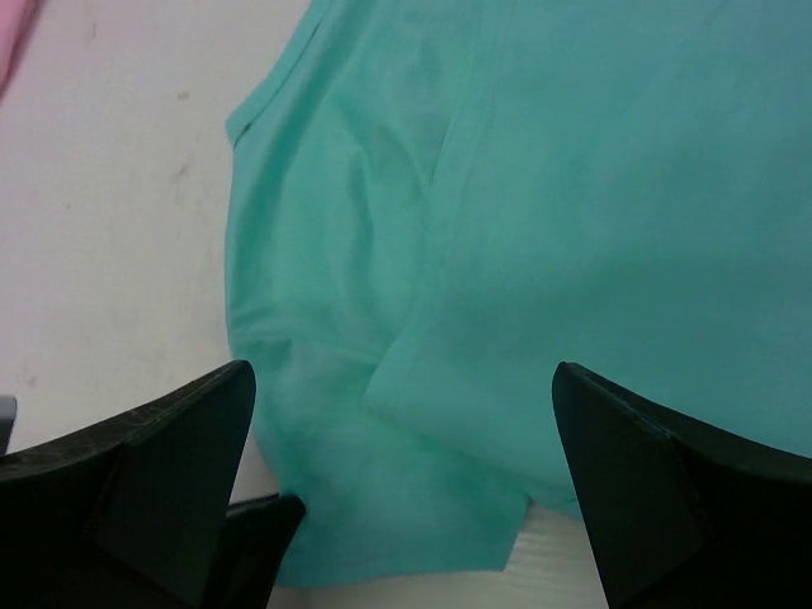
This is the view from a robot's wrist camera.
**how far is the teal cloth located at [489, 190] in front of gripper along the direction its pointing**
around 0.118 metres

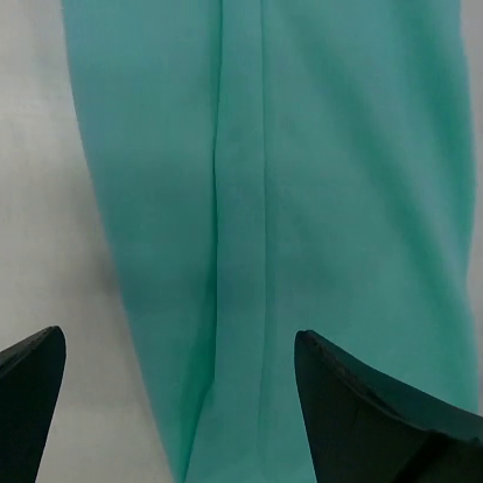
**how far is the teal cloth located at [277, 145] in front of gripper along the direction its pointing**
around 0.119 metres

